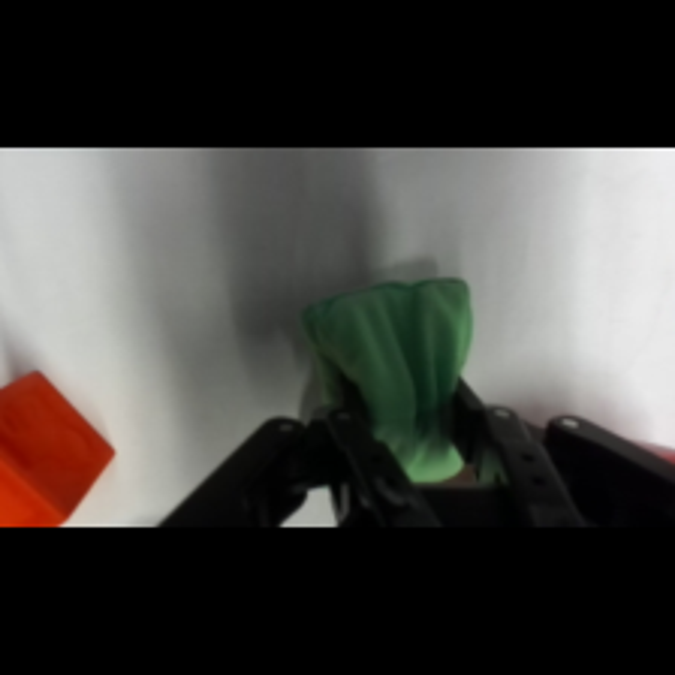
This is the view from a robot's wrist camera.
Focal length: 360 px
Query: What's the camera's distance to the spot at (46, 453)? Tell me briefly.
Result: Roughly 14.9 centimeters from the viewpoint.
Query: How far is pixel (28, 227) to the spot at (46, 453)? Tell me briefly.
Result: About 9.6 centimeters.
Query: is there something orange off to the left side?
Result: yes, an orange angular object.
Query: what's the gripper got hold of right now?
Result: it's holding a piece of green fabric.
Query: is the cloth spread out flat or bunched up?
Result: it's bunched up, with folds running down it.
